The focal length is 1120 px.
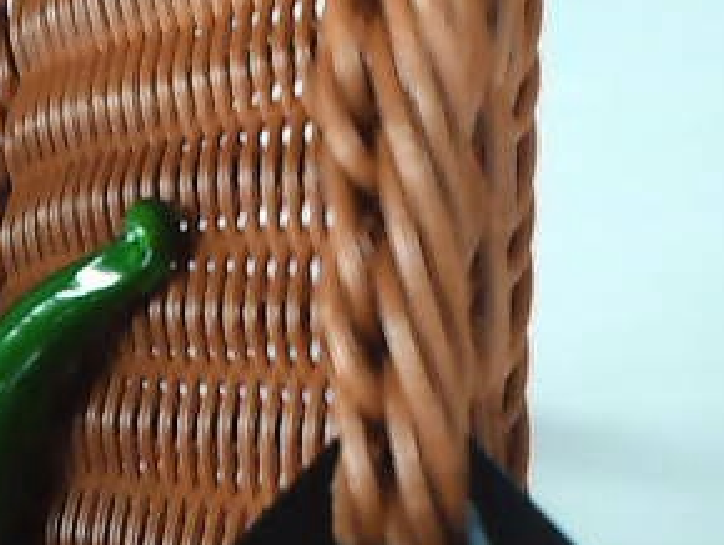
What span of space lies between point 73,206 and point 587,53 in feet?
0.587

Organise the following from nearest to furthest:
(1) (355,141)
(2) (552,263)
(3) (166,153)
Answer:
(1) (355,141) < (3) (166,153) < (2) (552,263)

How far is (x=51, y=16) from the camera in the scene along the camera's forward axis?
9.75 inches

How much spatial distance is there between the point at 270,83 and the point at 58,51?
0.066 m

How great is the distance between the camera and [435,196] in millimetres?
107

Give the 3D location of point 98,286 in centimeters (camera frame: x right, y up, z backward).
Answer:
(-4.9, -0.3, -21.4)

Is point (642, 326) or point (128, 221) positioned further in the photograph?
point (642, 326)

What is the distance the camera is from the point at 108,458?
0.218m

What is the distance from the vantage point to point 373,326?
108 mm

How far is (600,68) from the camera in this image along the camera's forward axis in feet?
1.121

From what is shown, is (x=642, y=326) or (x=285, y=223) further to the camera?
(x=642, y=326)

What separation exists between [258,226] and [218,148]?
1.9 centimetres

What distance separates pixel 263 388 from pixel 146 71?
2.79 inches

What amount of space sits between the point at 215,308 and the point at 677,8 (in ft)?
0.651

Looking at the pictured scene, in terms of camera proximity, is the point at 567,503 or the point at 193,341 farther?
the point at 567,503

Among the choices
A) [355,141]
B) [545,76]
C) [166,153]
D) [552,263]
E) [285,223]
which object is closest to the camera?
[355,141]

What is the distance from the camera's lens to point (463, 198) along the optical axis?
0.110 m

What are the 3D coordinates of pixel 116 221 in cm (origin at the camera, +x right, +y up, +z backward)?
(-4.9, 1.0, -22.6)

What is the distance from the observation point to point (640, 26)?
1.115 ft

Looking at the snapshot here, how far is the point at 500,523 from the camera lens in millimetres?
106

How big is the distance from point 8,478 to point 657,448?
0.163 metres

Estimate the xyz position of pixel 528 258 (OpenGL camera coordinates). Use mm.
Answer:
(20, 2, -138)

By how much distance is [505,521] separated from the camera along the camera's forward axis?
0.351ft
